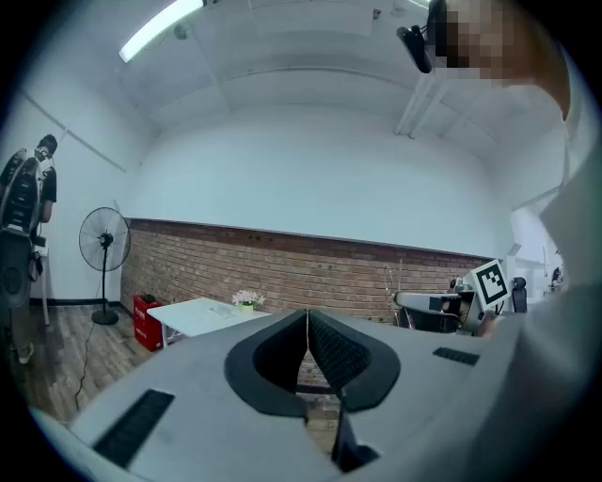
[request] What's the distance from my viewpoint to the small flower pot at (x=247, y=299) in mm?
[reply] 949
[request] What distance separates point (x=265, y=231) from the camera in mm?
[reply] 1120
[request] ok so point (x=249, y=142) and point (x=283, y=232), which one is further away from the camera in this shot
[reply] point (x=249, y=142)
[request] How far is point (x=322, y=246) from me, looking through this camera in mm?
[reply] 1186
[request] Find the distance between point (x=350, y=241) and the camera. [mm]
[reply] 1079
